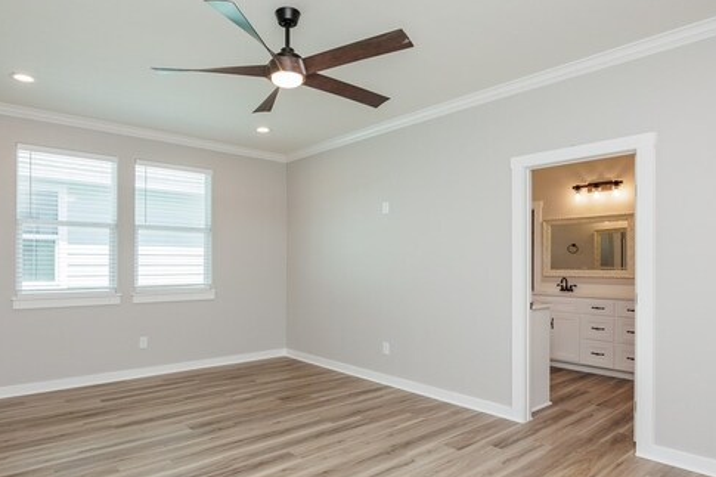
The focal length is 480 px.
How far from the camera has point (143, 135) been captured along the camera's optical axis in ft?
16.9

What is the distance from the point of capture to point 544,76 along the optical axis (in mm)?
3759

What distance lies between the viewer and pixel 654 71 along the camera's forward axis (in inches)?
129

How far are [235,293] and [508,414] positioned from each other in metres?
3.45

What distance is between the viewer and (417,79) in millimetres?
3822

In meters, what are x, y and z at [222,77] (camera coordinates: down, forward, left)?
(-1.23, 3.71, 1.05)

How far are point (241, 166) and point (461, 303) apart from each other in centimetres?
327

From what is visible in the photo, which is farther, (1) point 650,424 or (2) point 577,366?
(2) point 577,366

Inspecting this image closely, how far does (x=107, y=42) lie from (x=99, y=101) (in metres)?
1.30

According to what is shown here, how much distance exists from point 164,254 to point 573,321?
4.75 m

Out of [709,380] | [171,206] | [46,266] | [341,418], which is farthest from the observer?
[171,206]

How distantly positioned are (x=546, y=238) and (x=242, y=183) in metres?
3.95

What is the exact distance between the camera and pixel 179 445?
3.19 metres

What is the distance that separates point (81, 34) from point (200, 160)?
8.70 ft

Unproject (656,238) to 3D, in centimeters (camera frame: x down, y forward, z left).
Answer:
(1, 320, -189)

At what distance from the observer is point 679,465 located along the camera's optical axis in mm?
3036

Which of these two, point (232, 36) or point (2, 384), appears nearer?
point (232, 36)

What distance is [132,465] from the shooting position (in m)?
2.85

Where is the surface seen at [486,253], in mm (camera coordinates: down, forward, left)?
(131, 4123, -1072)

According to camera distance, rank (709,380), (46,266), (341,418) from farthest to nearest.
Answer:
1. (46,266)
2. (341,418)
3. (709,380)

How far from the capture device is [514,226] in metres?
3.92

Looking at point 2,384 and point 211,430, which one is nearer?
point 211,430

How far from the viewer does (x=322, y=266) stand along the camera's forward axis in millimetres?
5829
